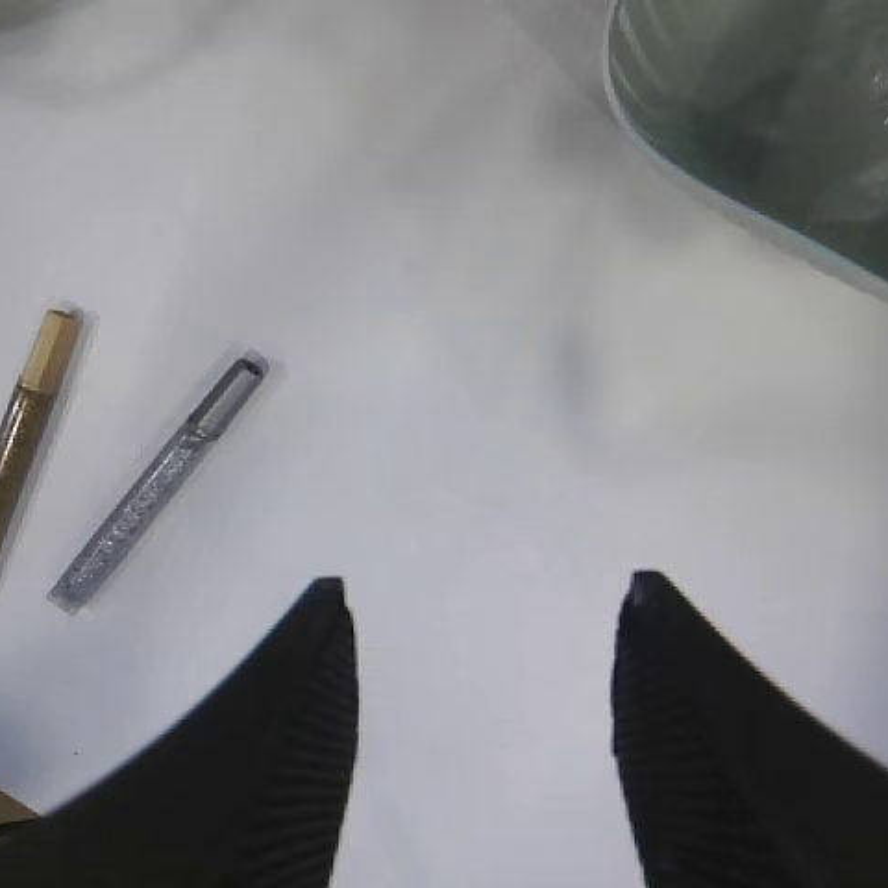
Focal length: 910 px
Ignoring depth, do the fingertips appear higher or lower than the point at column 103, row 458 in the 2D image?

Lower.

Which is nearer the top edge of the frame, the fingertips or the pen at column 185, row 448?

The pen at column 185, row 448.

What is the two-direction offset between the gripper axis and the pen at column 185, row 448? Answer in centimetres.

Left 11.1 cm and down 8.8 cm.

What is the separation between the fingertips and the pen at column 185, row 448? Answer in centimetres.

Roughly 26.3 cm.

